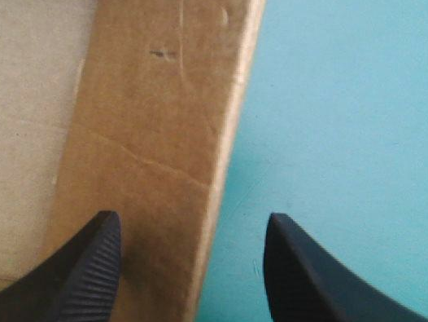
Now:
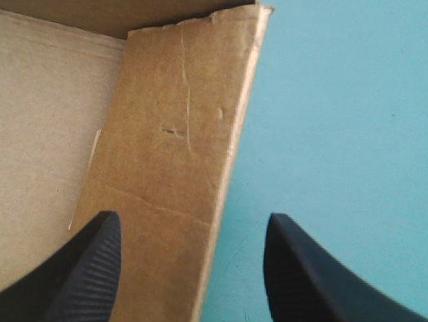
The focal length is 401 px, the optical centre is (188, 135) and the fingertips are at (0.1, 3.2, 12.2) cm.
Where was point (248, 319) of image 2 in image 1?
[257, 271]
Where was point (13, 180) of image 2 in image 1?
out of view
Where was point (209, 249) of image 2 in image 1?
[208, 219]
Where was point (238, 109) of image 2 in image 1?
[252, 6]
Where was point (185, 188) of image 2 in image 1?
[177, 134]
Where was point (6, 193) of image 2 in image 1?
out of view
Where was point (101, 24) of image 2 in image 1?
out of view
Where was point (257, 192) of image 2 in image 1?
[269, 127]
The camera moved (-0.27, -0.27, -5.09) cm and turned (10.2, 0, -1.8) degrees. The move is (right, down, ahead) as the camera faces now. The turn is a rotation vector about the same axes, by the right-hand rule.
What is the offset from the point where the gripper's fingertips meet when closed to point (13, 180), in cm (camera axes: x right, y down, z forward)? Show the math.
Match in image 1: out of view, so can't triangulate
Estimated depth ≈ 25.0 cm
Right of the camera = (x − centre x) × depth ÷ focal length = (13 − 188) × 25.0 ÷ 401 = -10.9 cm
Down from the camera = (y − centre y) × depth ÷ focal length = (180 − 135) × 25.0 ÷ 401 = 2.8 cm
From the fingertips = (right, down, depth) − fingertips = (-10.9, 2.8, 25.0) − (0.1, 3.2, 12.2) = (-11.0, -0.4, 12.8) cm
Between the fingers? no
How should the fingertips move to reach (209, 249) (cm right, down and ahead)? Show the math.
Match in image 1: (208, 219)
Lens distortion: small
Without the rotation = (208, 219) rotated by (-10.2, 0, 1.8) degrees = (205, 298)
Shift in y = 298 − 249 = 49 px
Pixels from centre = 298 − 135 = 163 px
Depth = (focal length × move down − pixels from centre × move ahead) ÷ shift = (401 × (-0.27) − 163 × (-5.09)) ÷ 49 = (-108.27 − (-829.67)) ÷ 49 = 721.4 ÷ 49 = 14.7 cm
Right of the camera = (x − centre x) × depth ÷ focal length = (209 − 188) × 14.7 ÷ 401 = 0.8 cm
Down from the camera = (y − centre y) × depth ÷ focal length = (249 − 135) × 14.7 ÷ 401 = 4.2 cm
From the fingertips = (right, down, depth) − fingertips = (0.8, 4.2, 14.7) − (0.1, 3.2, 12.2) = (0.7, 1.0, 2.5) cm
Between the fingers? no
